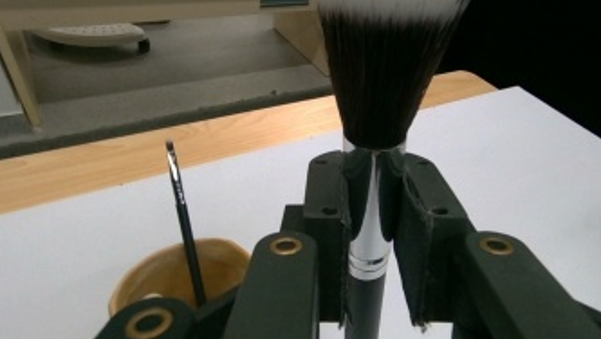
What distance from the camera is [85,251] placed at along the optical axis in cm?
31.2

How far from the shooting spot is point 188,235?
22.8cm

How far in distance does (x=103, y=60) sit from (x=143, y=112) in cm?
43.6

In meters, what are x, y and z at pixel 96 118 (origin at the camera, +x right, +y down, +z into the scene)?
(-0.709, -0.181, 1.414)

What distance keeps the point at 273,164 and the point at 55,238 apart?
0.195 m

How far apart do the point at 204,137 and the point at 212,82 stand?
1288 millimetres

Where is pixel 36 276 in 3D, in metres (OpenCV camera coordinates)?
(-0.187, 0.076, 0.293)

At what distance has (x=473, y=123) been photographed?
1.690 feet

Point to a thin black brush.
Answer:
(183, 217)

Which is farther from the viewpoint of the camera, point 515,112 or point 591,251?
point 515,112

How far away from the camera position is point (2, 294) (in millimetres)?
281

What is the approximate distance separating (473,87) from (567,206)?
0.286 m

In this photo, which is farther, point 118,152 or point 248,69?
point 248,69

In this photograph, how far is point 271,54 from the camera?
193.0 centimetres

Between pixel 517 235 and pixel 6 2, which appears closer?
pixel 517 235

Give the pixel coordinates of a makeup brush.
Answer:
(385,62)

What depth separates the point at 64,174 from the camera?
1.294 feet

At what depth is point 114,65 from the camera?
1684mm

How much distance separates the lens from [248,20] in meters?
2.208
